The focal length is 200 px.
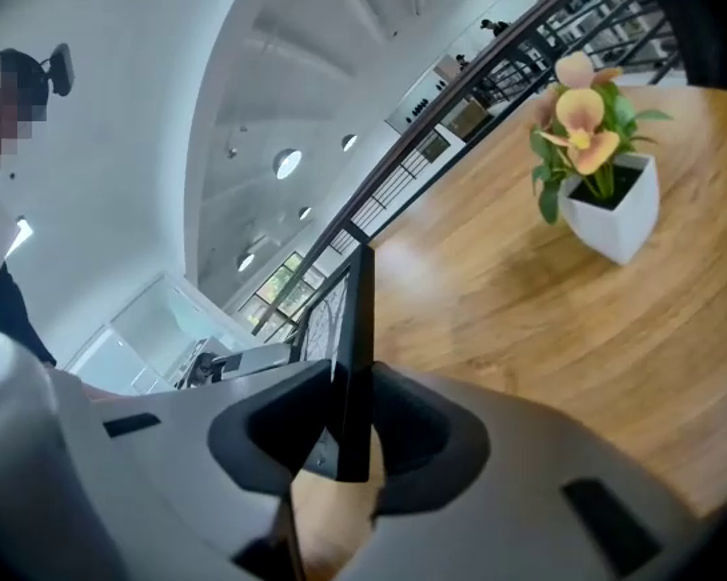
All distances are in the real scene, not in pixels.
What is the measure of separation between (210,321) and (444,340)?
2.770 m

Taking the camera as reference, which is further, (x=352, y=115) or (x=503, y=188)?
(x=352, y=115)

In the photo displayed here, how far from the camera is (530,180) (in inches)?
9.83

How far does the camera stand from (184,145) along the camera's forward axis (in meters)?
0.876

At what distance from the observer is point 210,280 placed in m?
3.994

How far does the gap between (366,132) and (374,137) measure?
310 mm

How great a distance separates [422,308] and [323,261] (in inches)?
265.19

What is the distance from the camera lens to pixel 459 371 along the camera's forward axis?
192 millimetres

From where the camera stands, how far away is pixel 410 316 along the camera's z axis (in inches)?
12.78

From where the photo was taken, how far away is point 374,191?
91.6 centimetres

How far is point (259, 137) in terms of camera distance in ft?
9.156

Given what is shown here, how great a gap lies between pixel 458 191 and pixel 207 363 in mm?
625

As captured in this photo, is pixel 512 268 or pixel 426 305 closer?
pixel 512 268

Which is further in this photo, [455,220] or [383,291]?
[383,291]

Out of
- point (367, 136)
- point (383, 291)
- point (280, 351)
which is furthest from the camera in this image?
point (367, 136)

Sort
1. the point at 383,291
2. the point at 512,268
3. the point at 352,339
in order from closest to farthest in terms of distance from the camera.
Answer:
the point at 352,339 → the point at 512,268 → the point at 383,291

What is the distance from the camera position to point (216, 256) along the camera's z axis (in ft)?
13.704

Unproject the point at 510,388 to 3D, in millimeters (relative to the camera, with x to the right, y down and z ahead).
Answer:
(120, 83, 140)

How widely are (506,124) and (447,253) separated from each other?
579mm

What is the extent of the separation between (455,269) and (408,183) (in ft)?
19.960

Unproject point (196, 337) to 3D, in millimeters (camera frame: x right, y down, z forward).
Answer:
(-2391, 757, 2382)

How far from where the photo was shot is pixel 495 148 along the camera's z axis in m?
0.424

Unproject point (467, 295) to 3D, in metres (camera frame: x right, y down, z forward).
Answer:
(0.135, 0.008, 0.249)
